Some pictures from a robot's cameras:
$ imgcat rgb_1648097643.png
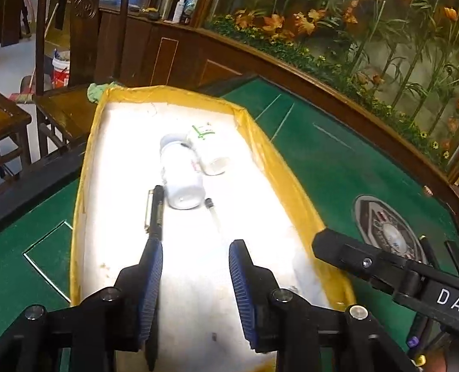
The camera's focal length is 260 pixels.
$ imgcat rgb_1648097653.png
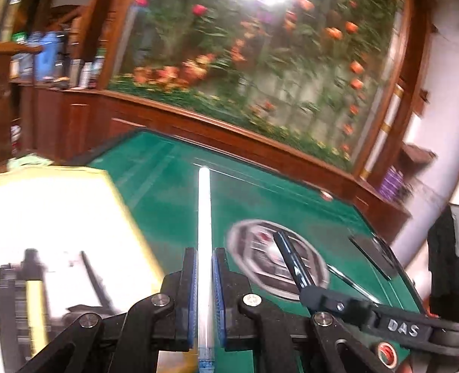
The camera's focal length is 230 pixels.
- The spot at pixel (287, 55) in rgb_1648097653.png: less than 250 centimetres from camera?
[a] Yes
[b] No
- [a]
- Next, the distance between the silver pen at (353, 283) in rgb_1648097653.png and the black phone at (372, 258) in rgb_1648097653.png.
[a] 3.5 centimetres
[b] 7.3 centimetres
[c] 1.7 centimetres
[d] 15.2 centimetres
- [d]
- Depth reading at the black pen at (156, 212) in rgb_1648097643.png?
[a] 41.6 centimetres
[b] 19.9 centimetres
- [b]
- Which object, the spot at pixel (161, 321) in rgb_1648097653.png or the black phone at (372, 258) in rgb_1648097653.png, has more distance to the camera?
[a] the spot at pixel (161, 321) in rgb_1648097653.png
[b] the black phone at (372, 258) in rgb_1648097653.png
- [b]
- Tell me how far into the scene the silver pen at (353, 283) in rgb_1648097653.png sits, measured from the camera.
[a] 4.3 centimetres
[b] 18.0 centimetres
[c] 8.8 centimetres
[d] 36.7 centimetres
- [d]
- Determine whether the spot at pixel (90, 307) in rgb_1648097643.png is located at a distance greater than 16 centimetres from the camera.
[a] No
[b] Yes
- [a]
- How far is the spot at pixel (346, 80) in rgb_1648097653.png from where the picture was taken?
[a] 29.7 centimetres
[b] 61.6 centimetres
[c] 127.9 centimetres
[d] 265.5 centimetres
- [c]
